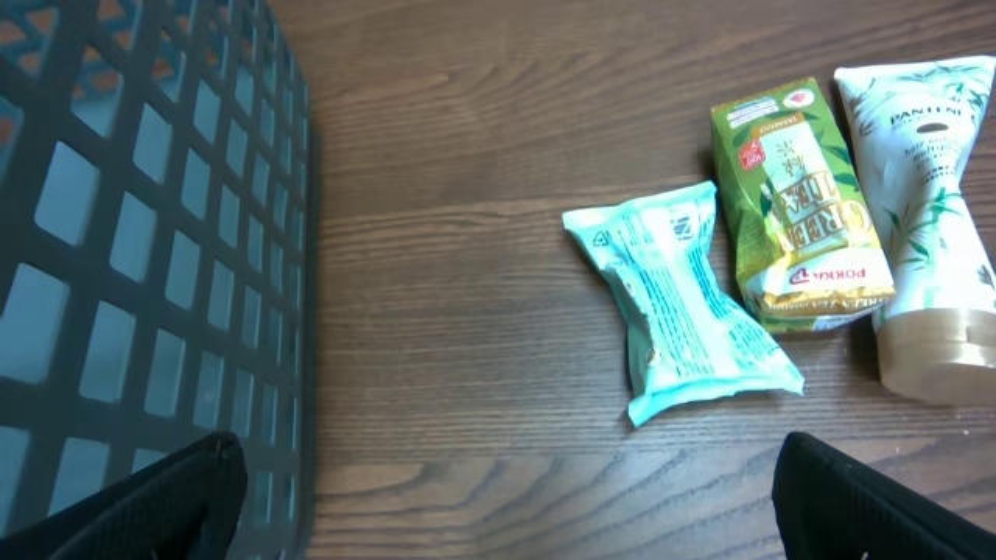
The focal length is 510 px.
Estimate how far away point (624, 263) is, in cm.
27.1
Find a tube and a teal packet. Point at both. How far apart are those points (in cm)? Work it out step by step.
Tube: at (914, 103), depth ≈ 27.2 cm
Teal packet: at (707, 357), depth ≈ 23.8 cm
Offset in the image plane ≈ 18.4 cm
Depth offset = 27.2 − 23.8 = 3.4 cm
Total distance = √(offset in the image plane² + depth offset²) = √(18.4² + 3.4²) = 18.7 cm
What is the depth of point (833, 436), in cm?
24.9
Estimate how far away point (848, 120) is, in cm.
30.6
